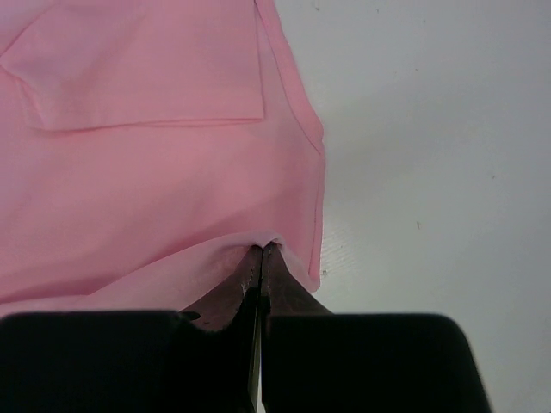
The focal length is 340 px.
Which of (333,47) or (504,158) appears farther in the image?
(504,158)

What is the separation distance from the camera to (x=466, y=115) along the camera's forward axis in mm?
286

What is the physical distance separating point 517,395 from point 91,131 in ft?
1.442

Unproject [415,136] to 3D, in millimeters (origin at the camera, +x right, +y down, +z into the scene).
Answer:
(113, -59, 277)

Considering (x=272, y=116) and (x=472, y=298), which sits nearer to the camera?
(x=272, y=116)

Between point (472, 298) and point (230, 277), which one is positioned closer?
point (230, 277)

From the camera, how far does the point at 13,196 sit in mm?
204

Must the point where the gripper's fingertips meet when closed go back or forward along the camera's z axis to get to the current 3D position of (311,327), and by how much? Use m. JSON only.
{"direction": "back", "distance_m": 0.116}

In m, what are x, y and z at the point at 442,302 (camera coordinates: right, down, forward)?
(0.147, 0.083, 0.300)

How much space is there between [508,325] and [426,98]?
0.228 meters

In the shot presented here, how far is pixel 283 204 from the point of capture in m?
0.252

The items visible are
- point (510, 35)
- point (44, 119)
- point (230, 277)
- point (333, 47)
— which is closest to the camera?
point (230, 277)

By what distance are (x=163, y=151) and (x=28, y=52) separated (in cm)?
9.7

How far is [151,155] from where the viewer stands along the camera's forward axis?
0.224m

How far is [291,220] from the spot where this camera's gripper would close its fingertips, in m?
0.107

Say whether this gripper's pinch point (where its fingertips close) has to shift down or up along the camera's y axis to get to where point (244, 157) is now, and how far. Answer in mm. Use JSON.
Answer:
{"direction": "up", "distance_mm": 55}

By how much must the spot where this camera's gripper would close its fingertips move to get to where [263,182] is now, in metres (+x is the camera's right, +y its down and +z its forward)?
(-0.005, -0.038, 0.096)

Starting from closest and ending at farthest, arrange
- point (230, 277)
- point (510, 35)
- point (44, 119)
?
point (230, 277) → point (44, 119) → point (510, 35)

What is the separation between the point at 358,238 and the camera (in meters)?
0.274

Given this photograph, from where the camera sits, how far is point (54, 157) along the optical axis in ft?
0.687

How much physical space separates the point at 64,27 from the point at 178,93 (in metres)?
0.077

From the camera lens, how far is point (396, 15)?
26.4 centimetres

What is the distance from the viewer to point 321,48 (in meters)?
0.252

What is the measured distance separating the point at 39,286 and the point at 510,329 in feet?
1.297

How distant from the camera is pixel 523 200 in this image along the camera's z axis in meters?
0.309

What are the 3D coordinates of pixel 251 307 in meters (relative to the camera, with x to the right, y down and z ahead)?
(-0.006, 0.025, 0.085)
